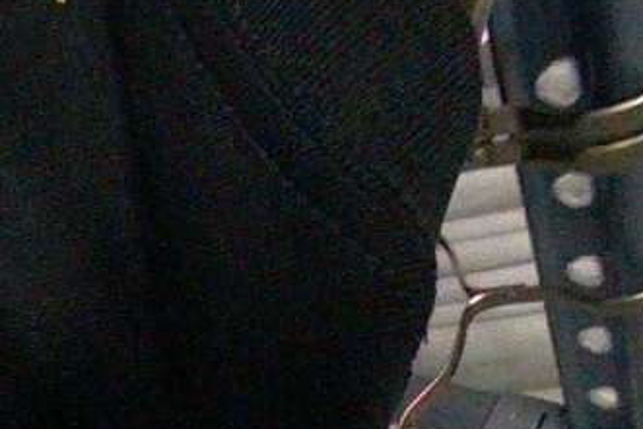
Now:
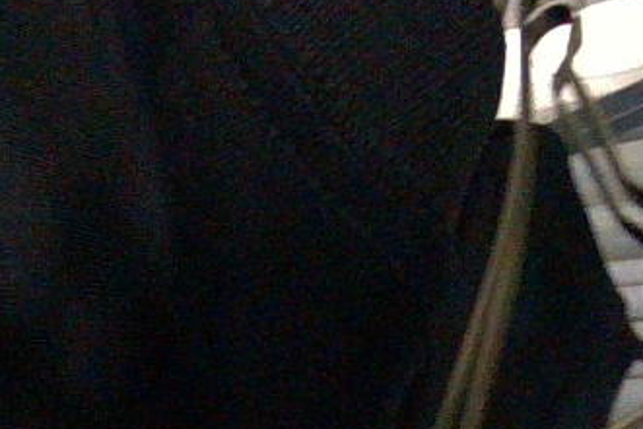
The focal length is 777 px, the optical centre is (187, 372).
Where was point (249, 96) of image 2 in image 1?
moved
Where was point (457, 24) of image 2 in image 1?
on the gripper
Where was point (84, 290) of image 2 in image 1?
moved
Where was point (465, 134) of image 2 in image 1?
on the gripper
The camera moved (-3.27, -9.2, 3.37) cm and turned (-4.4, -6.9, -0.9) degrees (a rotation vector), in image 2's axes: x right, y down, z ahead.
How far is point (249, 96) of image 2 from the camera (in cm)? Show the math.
Same point in image 1: it moved, so can't triangulate
Depth ≈ 7.6 cm
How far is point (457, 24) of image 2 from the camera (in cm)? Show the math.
Same point in image 1: it moves with the camera, so can't triangulate
Depth ≈ 7.6 cm
